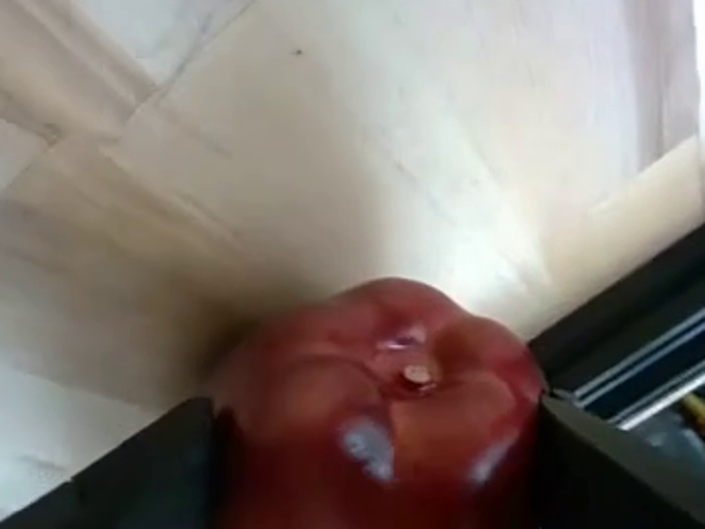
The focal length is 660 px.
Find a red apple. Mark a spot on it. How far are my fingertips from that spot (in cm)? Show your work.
Where the fingertips would meet: pixel (391, 429), depth ≈ 10.9 cm
Red apple: pixel (370, 475), depth ≈ 9.0 cm
Ahead = object depth - fingertip depth = 9.0 - 10.9 = -1.9 cm
Right of the fingertips ≈ -0.5 cm
Down from the fingertips ≈ 0.3 cm
Distance = √(ahead² + right² + down²) = √((-1.9)² + (-0.5)² + 0.3²) = 2.0 cm
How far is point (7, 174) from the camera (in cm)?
9.1
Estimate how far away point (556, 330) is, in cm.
20.2
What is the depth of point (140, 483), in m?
0.073
